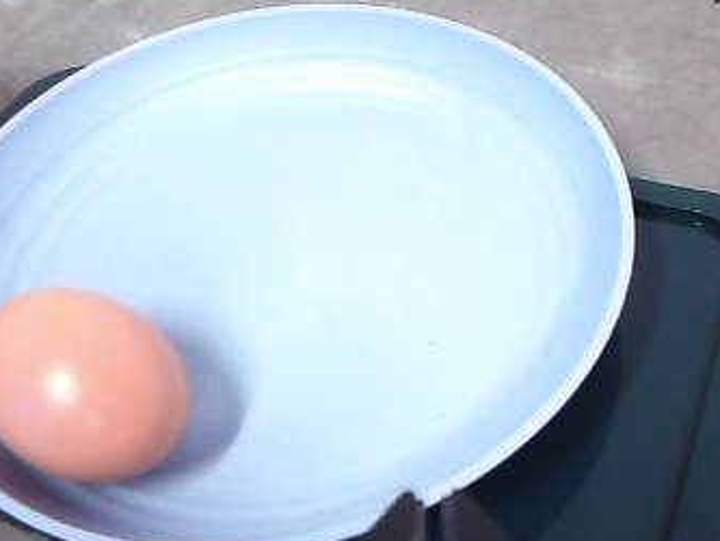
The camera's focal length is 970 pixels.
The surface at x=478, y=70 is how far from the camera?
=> around 307 millimeters
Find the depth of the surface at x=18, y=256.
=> around 296 millimeters
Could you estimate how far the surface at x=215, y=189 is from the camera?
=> around 312 millimeters
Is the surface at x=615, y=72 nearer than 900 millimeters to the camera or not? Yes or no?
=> yes
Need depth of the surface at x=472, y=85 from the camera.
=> around 309 millimeters
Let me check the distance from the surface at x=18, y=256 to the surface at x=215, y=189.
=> around 61 millimeters
